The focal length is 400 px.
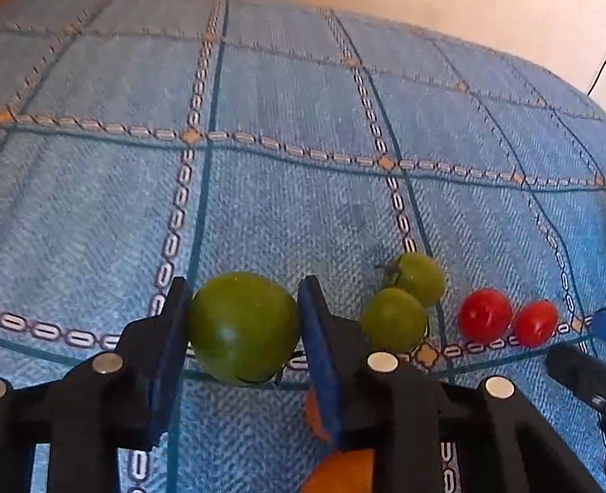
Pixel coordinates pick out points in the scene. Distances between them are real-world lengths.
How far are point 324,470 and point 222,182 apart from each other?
0.494 ft

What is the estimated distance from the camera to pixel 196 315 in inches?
4.40

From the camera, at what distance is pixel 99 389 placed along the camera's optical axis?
2.65 inches

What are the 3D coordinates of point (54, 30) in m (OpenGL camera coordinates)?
(-0.214, 0.184, -0.255)

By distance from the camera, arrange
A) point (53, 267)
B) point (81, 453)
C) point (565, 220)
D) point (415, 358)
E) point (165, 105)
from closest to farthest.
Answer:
point (81, 453), point (53, 267), point (415, 358), point (165, 105), point (565, 220)

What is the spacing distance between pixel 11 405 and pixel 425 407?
0.081m

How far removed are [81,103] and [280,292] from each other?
19.6 centimetres

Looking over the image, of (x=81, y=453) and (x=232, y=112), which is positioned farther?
(x=232, y=112)

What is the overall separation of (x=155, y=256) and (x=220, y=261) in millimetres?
30

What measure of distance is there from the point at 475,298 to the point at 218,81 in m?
0.219

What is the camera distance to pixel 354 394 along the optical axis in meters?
0.076

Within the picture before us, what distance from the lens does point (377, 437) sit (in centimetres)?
7.1

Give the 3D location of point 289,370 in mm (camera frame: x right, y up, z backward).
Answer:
(-4, -53, -162)

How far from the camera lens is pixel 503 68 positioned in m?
0.431

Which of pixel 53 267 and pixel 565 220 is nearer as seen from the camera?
pixel 53 267

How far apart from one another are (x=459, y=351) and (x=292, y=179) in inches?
5.26

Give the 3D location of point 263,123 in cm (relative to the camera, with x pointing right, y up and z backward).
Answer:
(-2.5, 7.9, -24.4)

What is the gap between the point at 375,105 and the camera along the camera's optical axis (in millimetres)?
292

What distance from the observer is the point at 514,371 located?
0.188 metres

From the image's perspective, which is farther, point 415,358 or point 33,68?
point 33,68

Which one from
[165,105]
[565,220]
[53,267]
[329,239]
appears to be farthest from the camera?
[565,220]

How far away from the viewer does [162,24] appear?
294 mm

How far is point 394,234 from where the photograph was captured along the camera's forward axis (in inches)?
8.80
